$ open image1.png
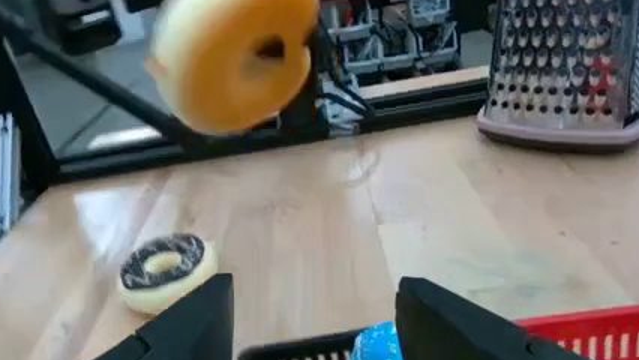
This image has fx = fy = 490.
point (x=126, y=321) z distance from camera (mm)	361
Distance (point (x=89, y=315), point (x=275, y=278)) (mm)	158
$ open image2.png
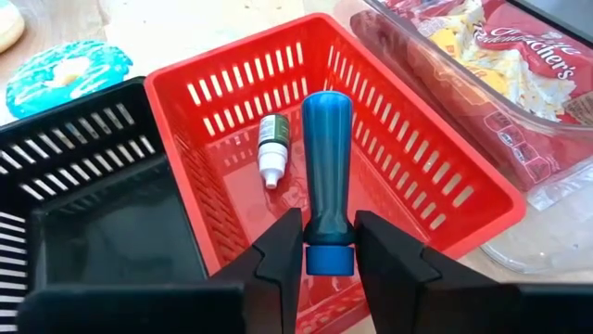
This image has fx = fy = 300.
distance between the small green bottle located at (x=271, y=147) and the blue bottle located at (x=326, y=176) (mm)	83
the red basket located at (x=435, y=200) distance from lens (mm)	149
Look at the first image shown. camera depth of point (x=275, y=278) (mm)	387
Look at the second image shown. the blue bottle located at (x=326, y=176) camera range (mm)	99
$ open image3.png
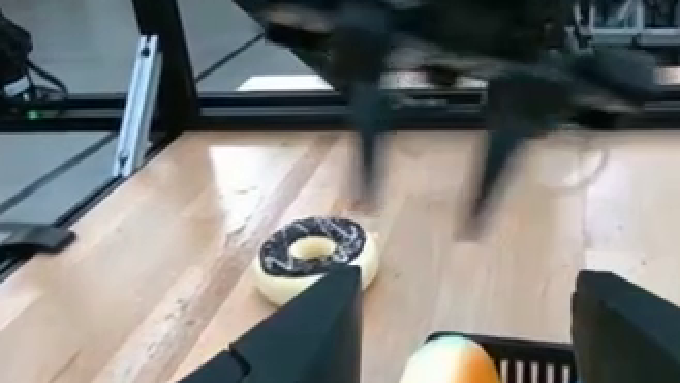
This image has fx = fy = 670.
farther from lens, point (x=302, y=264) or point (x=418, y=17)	point (x=302, y=264)
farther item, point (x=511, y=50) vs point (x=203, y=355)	point (x=203, y=355)
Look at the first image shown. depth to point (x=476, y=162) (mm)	510
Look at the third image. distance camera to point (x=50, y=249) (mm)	548
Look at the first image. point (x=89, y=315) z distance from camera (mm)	375
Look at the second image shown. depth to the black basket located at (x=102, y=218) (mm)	179
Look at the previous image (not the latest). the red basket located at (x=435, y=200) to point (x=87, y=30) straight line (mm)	344
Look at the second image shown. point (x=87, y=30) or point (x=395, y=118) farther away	point (x=87, y=30)
